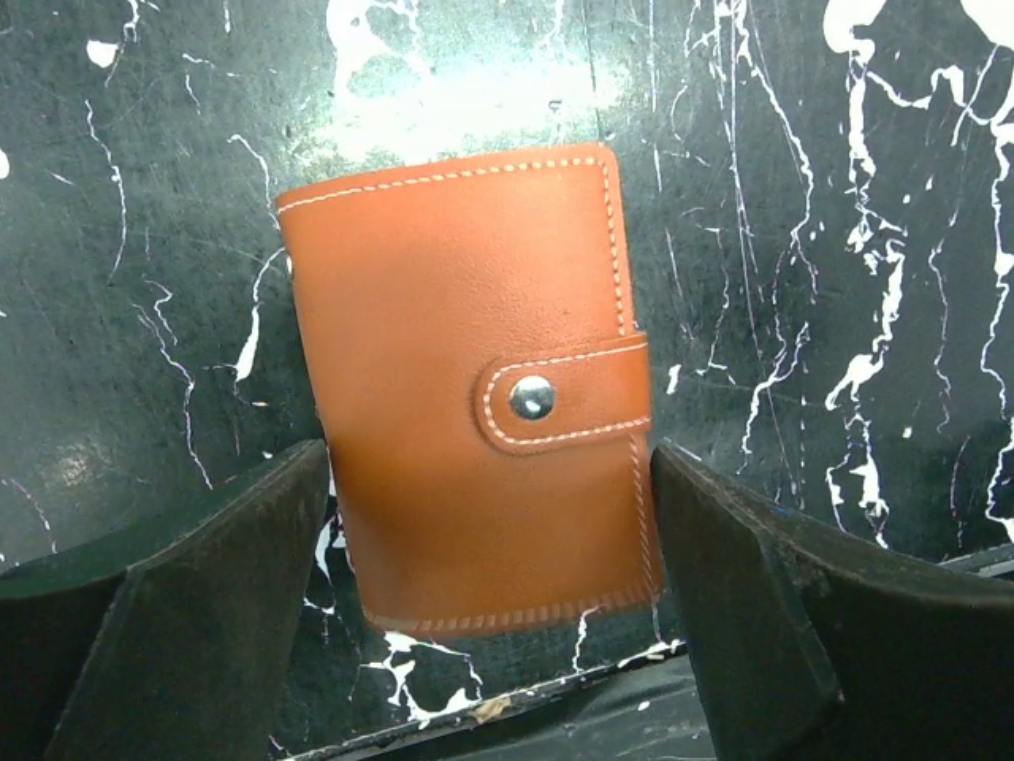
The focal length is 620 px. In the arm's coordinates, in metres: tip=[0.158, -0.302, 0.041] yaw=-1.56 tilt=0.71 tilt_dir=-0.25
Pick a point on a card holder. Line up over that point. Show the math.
Card holder: pixel (477, 347)
Going straight down, the gripper lands at: (487, 461)
Gap right in the image ≈ -0.004 m
Gap up in the image ≈ 0.029 m
Image right, in the arm's axes = (cos(yaw), sin(yaw)) = (cos(-1.56), sin(-1.56)) = (0.011, -1.000)
Image up, in the arm's axes = (-sin(yaw), cos(yaw)) = (1.000, 0.011)
Move = gap right · image right + gap up · image up = -0.004 · (0.011, -1.000) + 0.029 · (1.000, 0.011) = (0.029, 0.004) m
New position = tip + move = (0.158, -0.302) + (0.029, 0.004) = (0.187, -0.298) m
Length of the move = √(0.029² + 0.004²) = 0.029 m
Lined up to begin with (within 0.02 m)? 0.029 ≥ 0.02, so no
